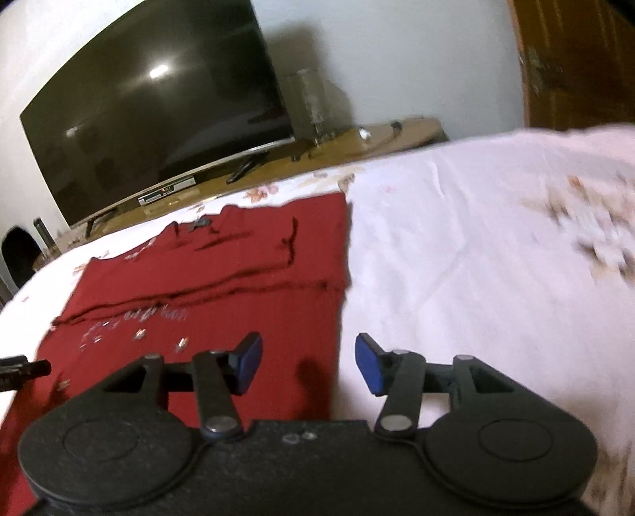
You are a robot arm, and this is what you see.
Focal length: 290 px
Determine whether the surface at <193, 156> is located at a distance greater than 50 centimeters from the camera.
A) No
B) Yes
B) Yes
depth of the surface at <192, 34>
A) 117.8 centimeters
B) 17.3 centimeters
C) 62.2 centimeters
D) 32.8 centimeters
C) 62.2 centimeters
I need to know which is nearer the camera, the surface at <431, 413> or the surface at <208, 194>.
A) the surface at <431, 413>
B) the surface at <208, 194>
A) the surface at <431, 413>
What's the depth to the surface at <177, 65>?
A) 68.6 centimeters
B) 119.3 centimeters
A) 68.6 centimeters
